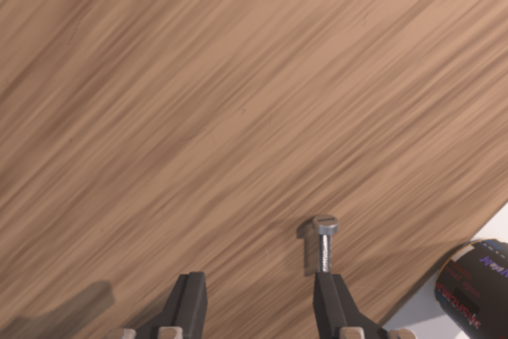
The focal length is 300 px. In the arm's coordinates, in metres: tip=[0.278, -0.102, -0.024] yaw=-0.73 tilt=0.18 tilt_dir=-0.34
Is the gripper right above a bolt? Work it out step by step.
Bolt: at (325, 231)
Going straight down, the gripper lands at: (241, 209)
Offset right in the picture ≈ 0.046 m
Offset up in the picture ≈ -0.010 m
Picture right, in the arm's axes = (cos(yaw), sin(yaw)) = (cos(-0.73), sin(-0.73)) = (0.745, -0.667)
Picture up, in the arm's axes = (-sin(yaw), cos(yaw)) = (0.667, 0.745)
Move = offset right × picture right + offset up × picture up = 0.046 × (0.745, -0.667) + (-0.010) × (0.667, 0.745) = (0.028, -0.038) m
Goal = tip + move = (0.278, -0.102) + (0.028, -0.038) = (0.306, -0.140) m
Length of the move = √(0.028² + (-0.038)²) = 0.047 m
Lined up (within 0.02 m)? 0.047 ≥ 0.02, so no
